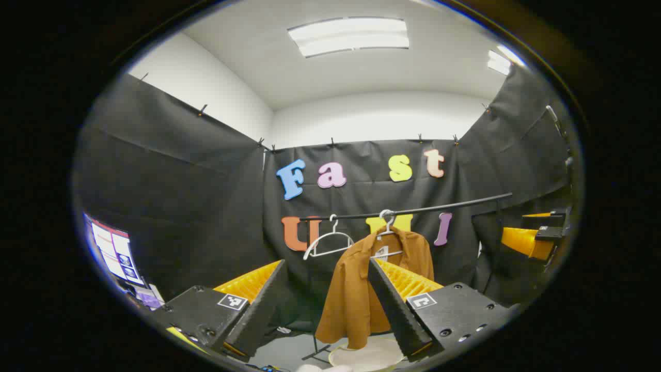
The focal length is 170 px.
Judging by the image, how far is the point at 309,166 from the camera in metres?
1.224

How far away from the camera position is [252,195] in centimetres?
105.4

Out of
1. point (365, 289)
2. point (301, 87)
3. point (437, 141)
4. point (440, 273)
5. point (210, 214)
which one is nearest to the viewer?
point (365, 289)

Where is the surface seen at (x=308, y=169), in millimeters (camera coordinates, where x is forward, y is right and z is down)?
(1218, -192, -165)

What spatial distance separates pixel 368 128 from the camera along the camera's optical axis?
5.522 ft

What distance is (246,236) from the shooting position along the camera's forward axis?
915mm

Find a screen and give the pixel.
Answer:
(116, 256)

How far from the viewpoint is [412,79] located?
153.6cm

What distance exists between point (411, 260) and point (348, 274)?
234 millimetres

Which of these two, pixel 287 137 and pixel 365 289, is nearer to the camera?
pixel 365 289

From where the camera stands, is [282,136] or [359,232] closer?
[359,232]

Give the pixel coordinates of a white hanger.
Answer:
(386, 221)

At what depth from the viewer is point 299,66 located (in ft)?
4.626

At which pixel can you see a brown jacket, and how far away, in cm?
(356, 289), 41.7 cm

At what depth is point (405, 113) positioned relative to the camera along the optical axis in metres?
1.676

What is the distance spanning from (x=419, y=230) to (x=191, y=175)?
55.91 inches

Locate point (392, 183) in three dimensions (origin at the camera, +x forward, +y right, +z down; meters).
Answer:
(1.121, 0.407, -0.046)

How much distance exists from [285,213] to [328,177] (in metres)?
0.430

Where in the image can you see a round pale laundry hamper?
(367,356)

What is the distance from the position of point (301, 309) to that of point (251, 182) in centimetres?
116.4

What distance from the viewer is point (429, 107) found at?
5.400 feet

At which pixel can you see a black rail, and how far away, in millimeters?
(413, 211), 492 millimeters
